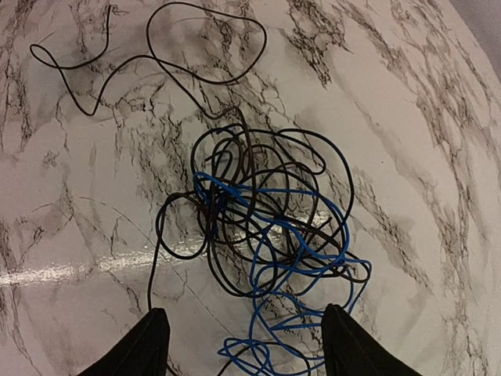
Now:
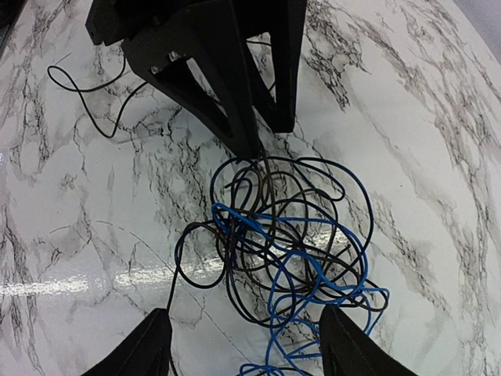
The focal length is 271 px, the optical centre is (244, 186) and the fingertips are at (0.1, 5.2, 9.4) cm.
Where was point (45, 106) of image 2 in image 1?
[27, 86]
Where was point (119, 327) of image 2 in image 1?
[102, 304]
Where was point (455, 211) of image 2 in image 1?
[436, 189]
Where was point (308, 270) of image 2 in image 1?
[290, 243]
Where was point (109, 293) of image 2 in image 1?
[91, 270]
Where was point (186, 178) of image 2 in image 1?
[168, 152]
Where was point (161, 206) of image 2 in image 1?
[143, 180]
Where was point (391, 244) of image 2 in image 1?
[373, 219]
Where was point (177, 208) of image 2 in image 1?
[158, 182]
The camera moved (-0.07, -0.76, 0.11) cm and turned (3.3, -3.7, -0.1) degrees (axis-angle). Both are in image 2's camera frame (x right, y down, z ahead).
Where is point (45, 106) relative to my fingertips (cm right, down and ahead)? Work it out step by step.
Match in image 1: (27, 86)
Lens distortion: too large to triangulate
Depth: about 21.0 cm
Right of the camera: about -19.8 cm
Down from the camera: about -7.9 cm
Offset = (right, down, depth) - fingertips = (-19.8, -7.9, 21.0) - (0.1, 5.2, 9.4) = (-19.9, -13.1, 11.6) cm
Between the fingers? no
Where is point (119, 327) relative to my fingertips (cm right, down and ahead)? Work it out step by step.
Match in image 1: (102, 304)
Lens distortion: too large to triangulate
Depth: about 16.1 cm
Right of the camera: about -8.9 cm
Down from the camera: about 10.0 cm
Offset = (right, down, depth) - fingertips = (-8.9, 10.0, 16.1) - (0.1, 5.2, 9.4) = (-9.0, 4.8, 6.7) cm
Between the fingers? no
